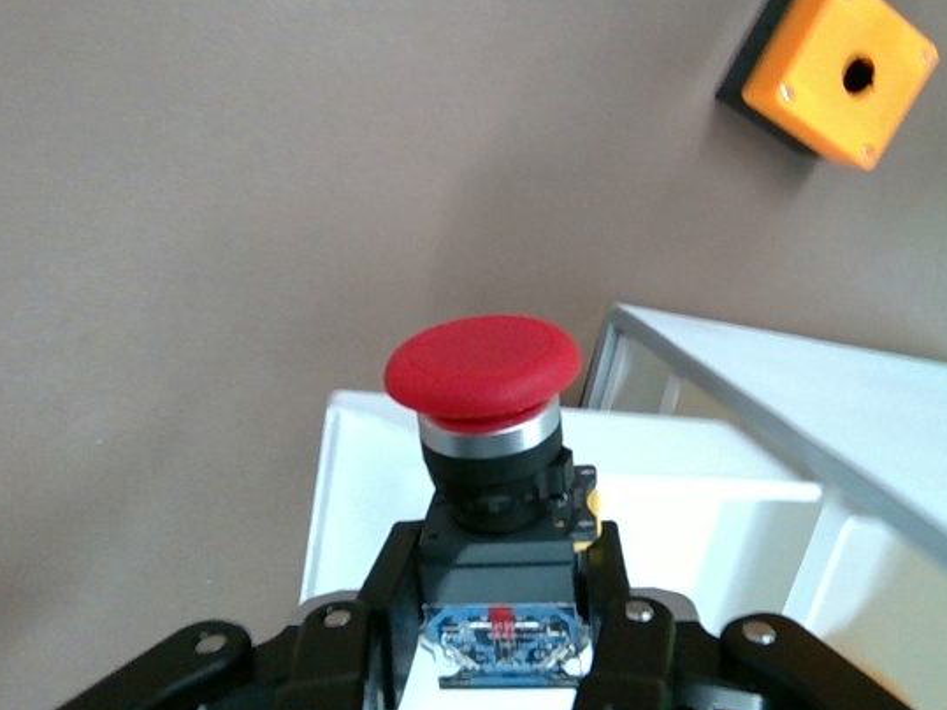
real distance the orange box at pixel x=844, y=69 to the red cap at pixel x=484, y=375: 31.9 centimetres.
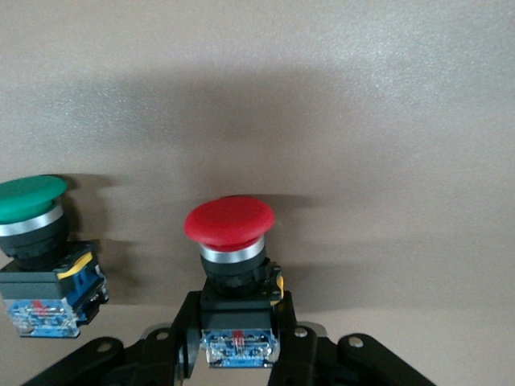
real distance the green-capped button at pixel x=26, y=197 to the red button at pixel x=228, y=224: 9.4 centimetres.
